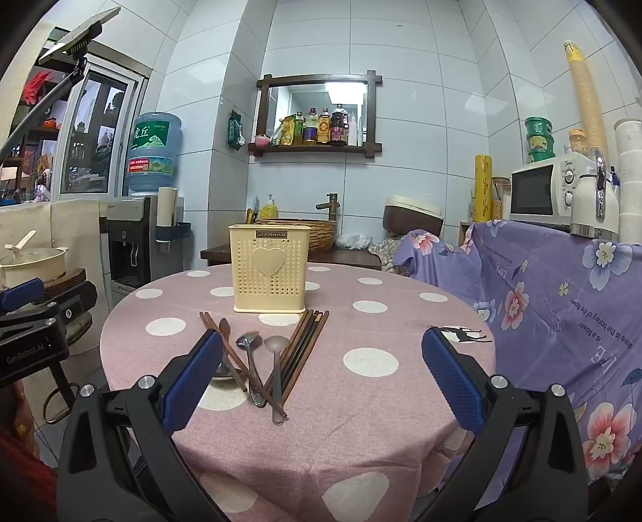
How far into the scene is the spot at <517, 271>, counting from the camera?

The spot at <517, 271> lies at roughly 63.7 cm from the camera.

I'd like the distance from the camera to the spot at <273, 56>.

The spot at <273, 56> is at a depth of 124.0 cm.

How far does the camera sit from the spot at <292, 273>?

Along the camera's viewing axis, the spot at <292, 273> is 42.9 cm out.

Please report how much more distance separates the camera from the spot at <427, 313> than from the spot at <346, 435>.

Along the optical axis, the spot at <427, 313> is offset behind the spot at <346, 435> by 28.6 cm.

Is the spot at <181, 319> less than 75 cm out from the lens? Write 1 for yes and 0 for no.

1

From the camera, how far is the spot at <313, 333>?

The camera sees the spot at <313, 333> at a depth of 36.0 cm.

Measure the straight-line distance from the spot at <346, 435> to the spot at <273, 56>.

The distance from the spot at <346, 435> to the spot at <273, 56> is 190.8 cm.

How far from the spot at <313, 333> is the spot at <292, 273>?

The distance of the spot at <292, 273> from the spot at <313, 333> is about 11.8 cm.

